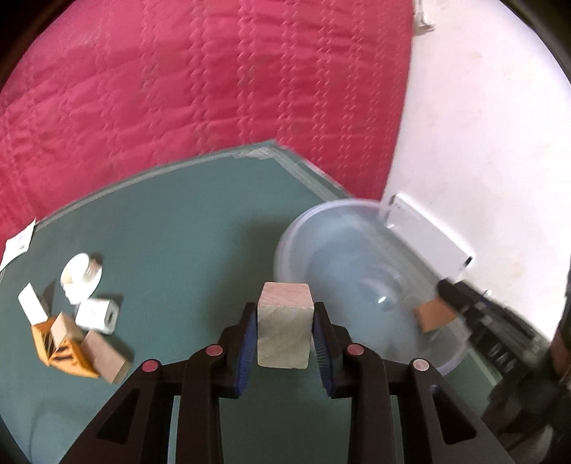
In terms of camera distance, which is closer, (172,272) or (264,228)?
(172,272)

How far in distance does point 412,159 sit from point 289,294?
2.717 ft

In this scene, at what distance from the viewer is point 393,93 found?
1.744 ft

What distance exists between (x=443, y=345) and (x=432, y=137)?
0.732m

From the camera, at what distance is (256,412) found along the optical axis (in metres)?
0.131

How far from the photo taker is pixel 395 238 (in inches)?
10.86

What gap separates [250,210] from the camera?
0.979 ft

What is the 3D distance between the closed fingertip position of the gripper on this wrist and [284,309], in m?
0.022

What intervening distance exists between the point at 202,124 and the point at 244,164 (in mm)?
143

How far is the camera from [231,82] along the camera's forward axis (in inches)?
13.97

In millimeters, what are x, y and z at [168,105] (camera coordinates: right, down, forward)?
(-239, -294, 328)

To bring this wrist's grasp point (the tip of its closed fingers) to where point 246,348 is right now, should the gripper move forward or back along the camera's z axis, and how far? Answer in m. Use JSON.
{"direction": "back", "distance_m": 0.047}

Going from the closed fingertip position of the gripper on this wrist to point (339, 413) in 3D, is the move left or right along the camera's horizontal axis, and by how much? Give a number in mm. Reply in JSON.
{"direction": "right", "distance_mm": 41}

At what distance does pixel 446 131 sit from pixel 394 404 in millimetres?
792

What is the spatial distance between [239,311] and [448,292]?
0.183 meters

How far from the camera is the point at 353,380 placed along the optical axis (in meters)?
0.063

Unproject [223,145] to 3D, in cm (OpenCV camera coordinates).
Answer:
(-14.3, -24.0, 44.9)

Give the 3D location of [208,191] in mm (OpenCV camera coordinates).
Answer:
(-125, -94, 329)

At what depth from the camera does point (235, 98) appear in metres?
0.386

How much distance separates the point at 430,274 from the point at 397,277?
0.178 ft

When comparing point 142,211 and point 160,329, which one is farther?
point 142,211

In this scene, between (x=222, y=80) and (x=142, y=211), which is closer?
(x=142, y=211)

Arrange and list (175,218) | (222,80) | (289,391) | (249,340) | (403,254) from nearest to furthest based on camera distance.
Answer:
(249,340), (289,391), (403,254), (175,218), (222,80)

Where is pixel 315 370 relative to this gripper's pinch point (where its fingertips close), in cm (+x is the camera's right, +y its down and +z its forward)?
(2.4, 6.2, 2.7)

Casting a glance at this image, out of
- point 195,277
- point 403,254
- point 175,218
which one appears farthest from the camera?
point 175,218

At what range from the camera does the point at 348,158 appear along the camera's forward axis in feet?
2.074

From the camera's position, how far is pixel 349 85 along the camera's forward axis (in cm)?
46.3
